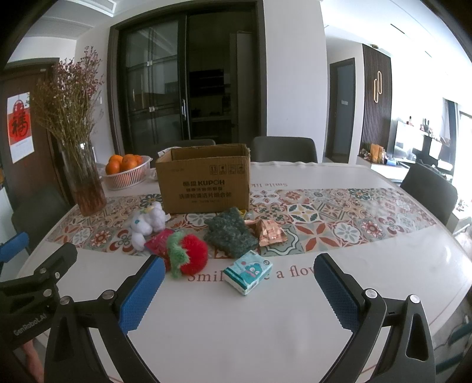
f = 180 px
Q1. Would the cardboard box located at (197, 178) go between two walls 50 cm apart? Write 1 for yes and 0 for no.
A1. 1

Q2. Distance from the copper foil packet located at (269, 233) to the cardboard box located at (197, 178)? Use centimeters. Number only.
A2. 21

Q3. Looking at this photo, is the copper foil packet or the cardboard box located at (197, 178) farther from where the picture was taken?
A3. cardboard box

